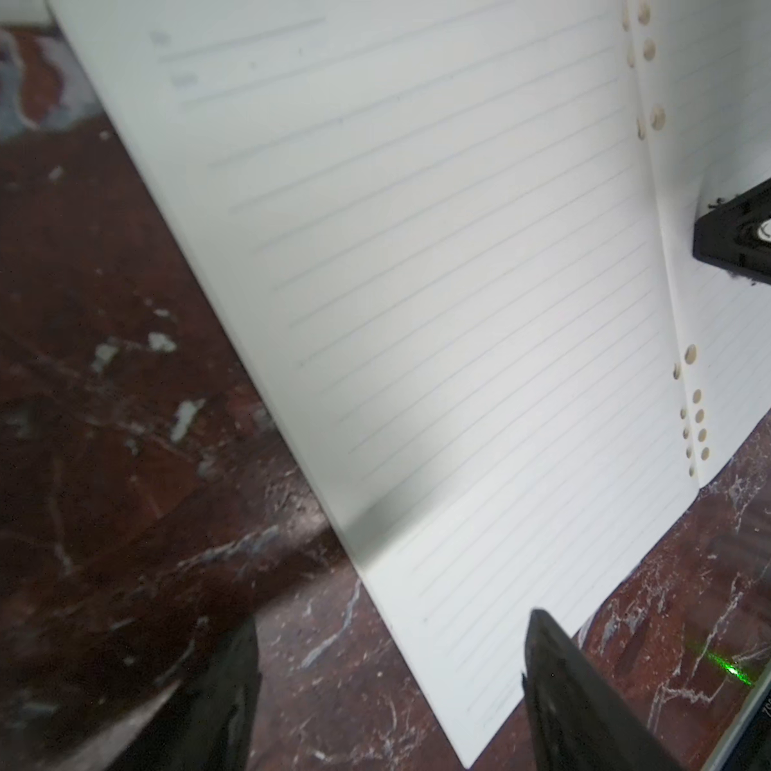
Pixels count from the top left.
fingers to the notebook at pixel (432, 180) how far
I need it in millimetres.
100
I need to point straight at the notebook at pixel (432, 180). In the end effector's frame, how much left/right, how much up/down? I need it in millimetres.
11 to the right / 82 up
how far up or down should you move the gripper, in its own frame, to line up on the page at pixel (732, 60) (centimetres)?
11.7 up
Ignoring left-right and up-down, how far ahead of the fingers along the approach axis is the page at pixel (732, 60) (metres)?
0.139
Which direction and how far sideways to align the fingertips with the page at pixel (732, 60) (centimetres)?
13.2 to the right
